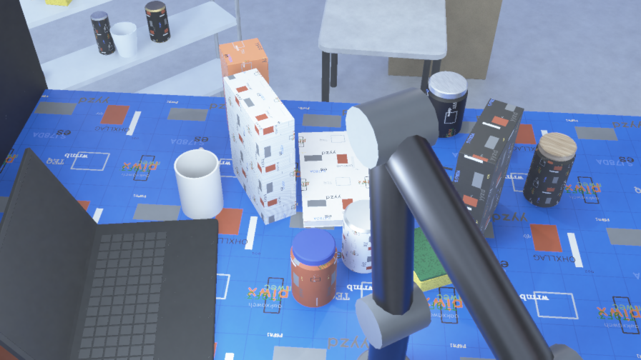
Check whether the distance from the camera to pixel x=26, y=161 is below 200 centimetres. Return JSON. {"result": true}
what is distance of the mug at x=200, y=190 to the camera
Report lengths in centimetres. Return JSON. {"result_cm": 120.1}
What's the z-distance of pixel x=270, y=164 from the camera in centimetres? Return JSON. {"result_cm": 115.2}
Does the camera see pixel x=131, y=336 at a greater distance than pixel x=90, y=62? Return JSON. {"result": false}
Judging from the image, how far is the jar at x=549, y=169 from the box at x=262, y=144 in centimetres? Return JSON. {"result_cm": 50.4}
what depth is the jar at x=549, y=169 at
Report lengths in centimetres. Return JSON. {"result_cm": 121.3}
